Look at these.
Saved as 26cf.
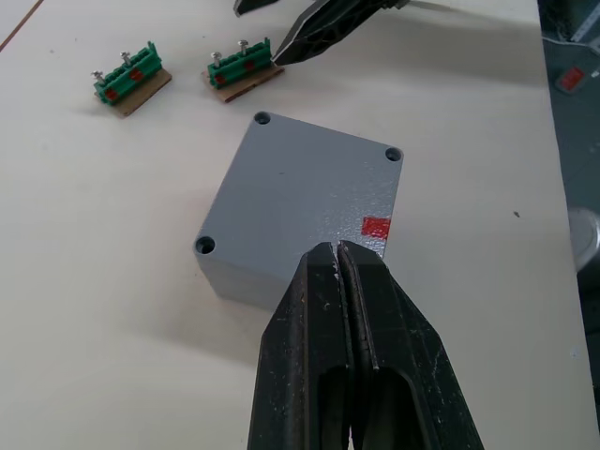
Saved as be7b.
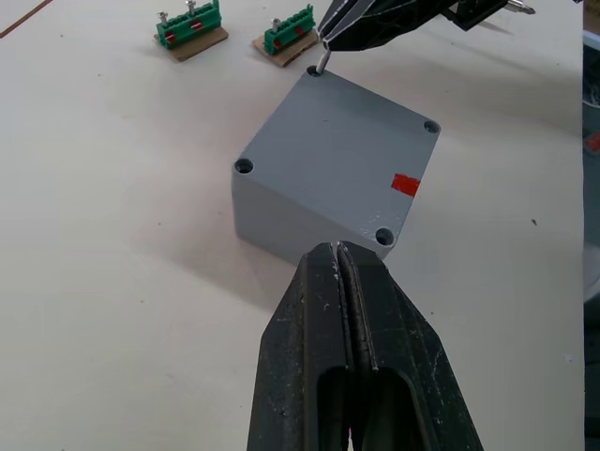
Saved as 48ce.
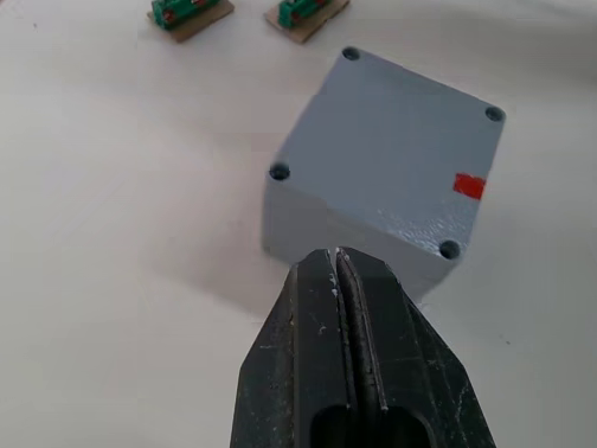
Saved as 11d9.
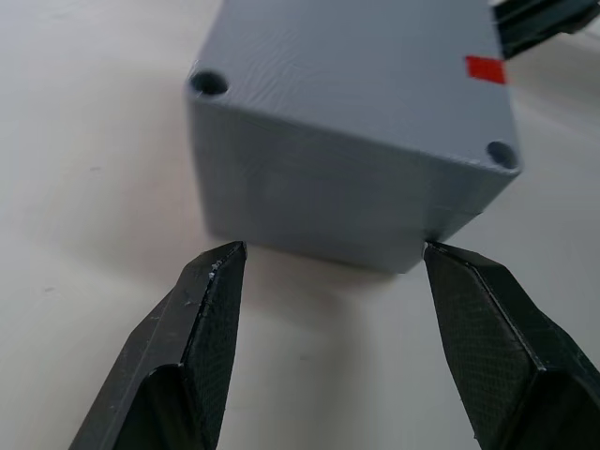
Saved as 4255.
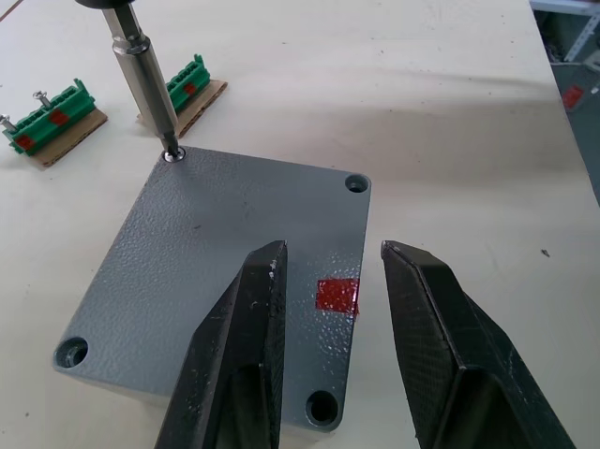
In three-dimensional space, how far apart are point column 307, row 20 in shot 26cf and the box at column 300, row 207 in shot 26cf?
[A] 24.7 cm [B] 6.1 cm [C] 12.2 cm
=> C
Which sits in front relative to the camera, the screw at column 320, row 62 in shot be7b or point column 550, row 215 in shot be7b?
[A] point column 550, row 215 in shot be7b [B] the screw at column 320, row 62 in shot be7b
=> B
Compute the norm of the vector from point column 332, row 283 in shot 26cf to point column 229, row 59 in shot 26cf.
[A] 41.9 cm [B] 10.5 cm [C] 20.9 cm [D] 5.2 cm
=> C
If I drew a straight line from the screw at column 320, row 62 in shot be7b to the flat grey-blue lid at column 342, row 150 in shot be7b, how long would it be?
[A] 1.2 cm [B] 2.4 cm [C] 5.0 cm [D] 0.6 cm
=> C
